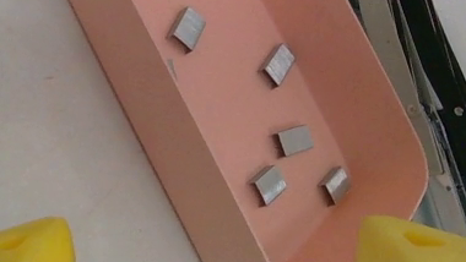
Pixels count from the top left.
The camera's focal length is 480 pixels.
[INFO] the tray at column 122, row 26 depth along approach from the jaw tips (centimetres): 8.9
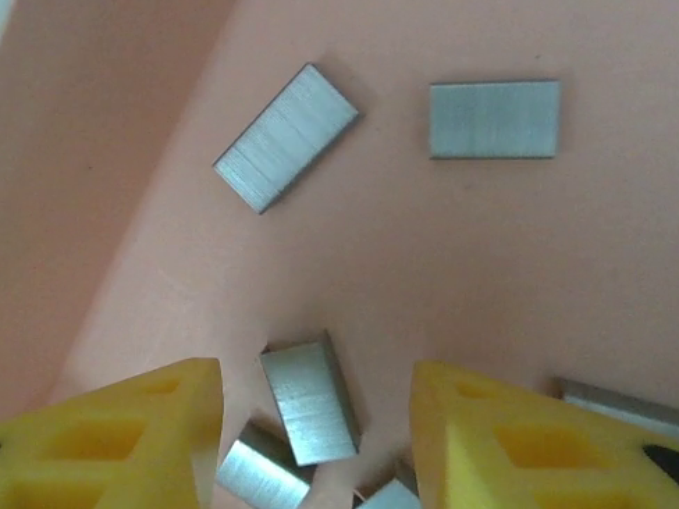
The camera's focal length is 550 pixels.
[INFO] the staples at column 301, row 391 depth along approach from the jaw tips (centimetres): 0.6
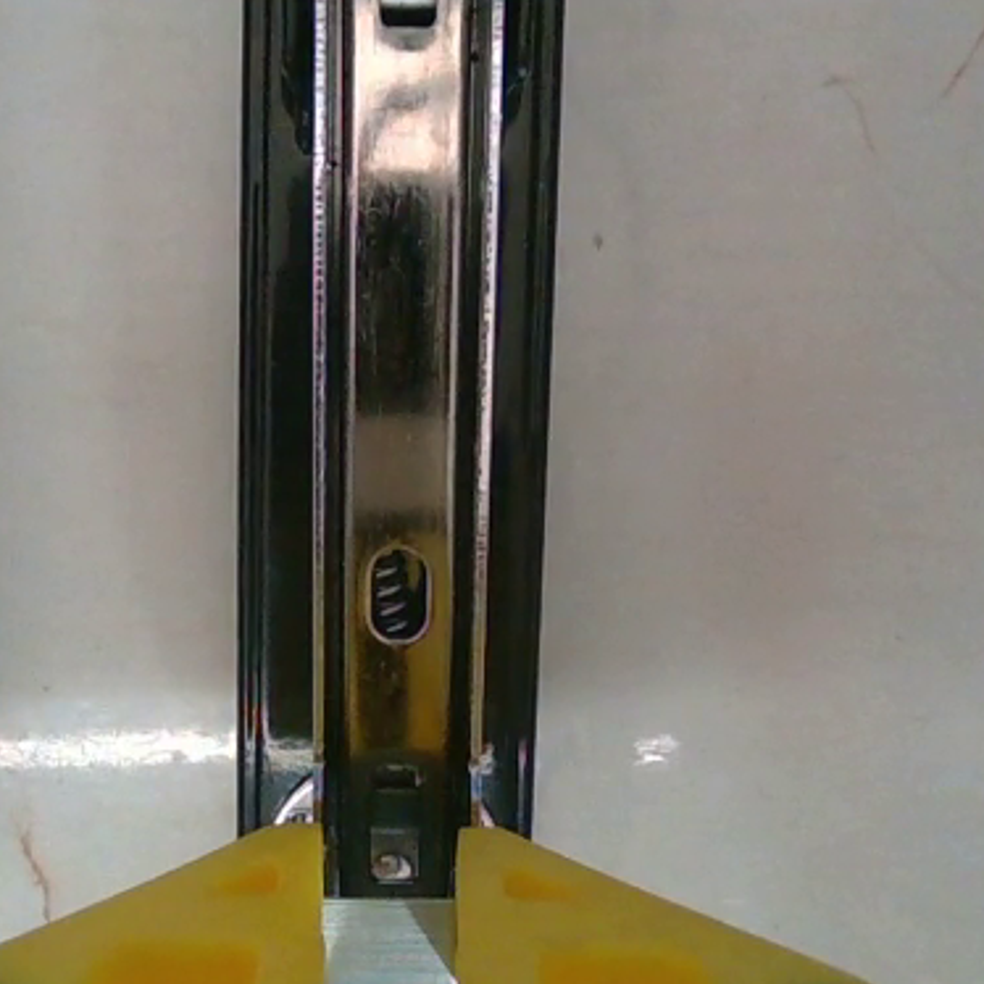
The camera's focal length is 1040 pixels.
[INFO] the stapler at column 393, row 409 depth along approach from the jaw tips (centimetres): 2.0
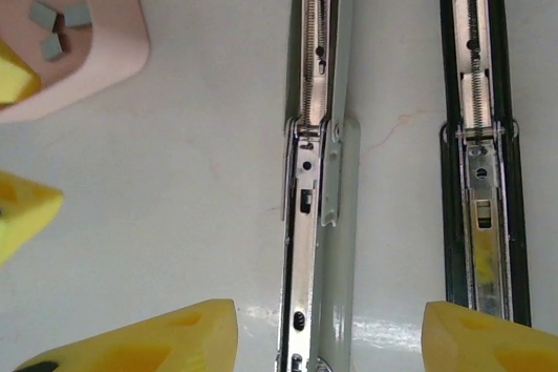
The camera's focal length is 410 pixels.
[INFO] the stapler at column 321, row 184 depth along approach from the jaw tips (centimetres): 8.8
